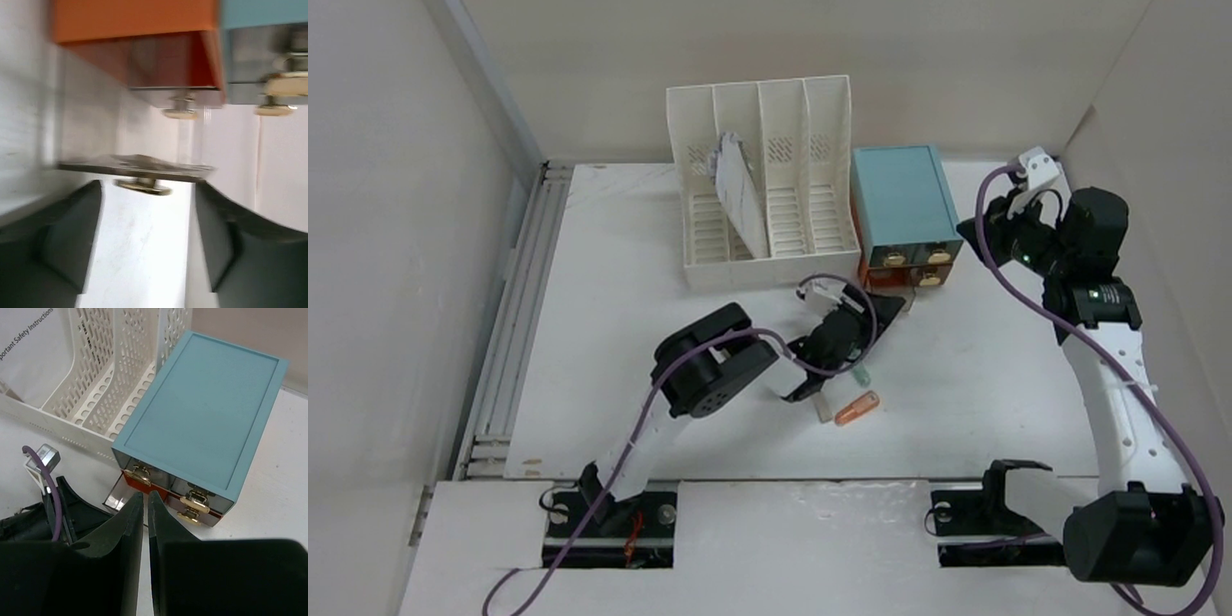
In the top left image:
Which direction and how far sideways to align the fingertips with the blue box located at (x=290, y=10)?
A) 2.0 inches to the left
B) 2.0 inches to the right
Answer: B
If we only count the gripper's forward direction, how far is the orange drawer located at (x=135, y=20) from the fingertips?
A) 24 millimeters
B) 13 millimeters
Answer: A
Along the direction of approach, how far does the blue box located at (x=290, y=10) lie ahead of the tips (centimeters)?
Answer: 0.9 centimeters
